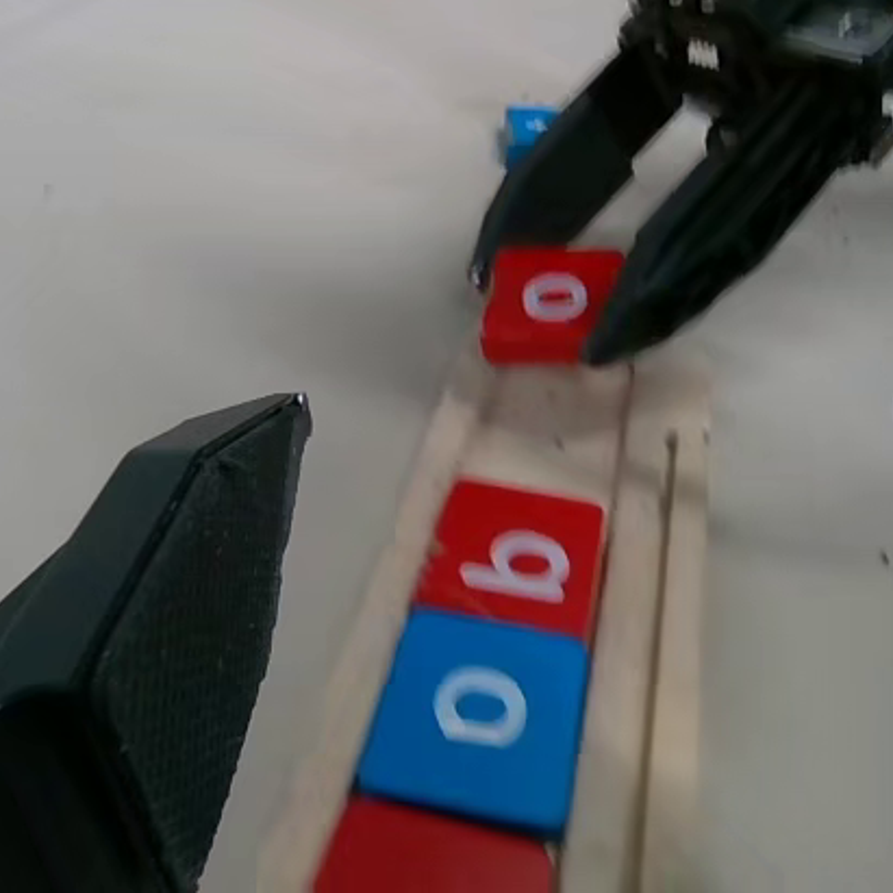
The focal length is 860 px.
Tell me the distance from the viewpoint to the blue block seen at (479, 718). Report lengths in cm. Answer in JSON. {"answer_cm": 13}
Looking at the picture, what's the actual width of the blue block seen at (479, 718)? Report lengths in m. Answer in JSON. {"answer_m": 0.03}
